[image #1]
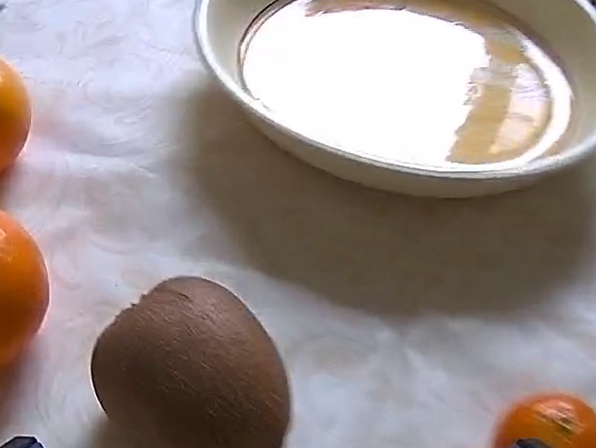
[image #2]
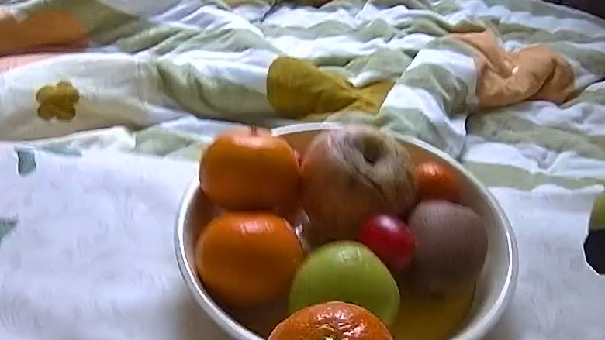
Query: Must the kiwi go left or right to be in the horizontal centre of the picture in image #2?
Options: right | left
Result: left
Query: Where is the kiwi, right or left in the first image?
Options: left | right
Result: left
